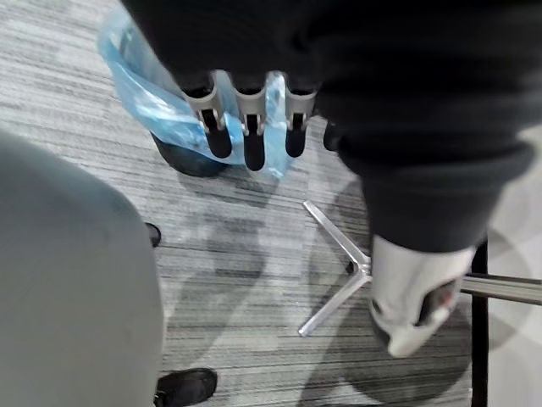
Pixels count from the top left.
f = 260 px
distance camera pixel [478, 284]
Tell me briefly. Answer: The distance between the lens and pixel [478, 284] is 40.8 centimeters.
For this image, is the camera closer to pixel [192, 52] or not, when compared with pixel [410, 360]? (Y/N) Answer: Y.
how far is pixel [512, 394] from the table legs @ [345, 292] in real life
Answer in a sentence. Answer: The estimated distance from pixel [512, 394] to the table legs @ [345, 292] is 51.0 centimeters.
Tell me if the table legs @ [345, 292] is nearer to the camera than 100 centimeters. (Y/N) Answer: Y.
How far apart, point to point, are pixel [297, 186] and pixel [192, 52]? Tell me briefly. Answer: As the crow flies, pixel [297, 186] to pixel [192, 52] is 60.6 centimeters.
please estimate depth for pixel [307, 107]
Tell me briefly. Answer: The image puts pixel [307, 107] at a depth of 13.7 centimeters.
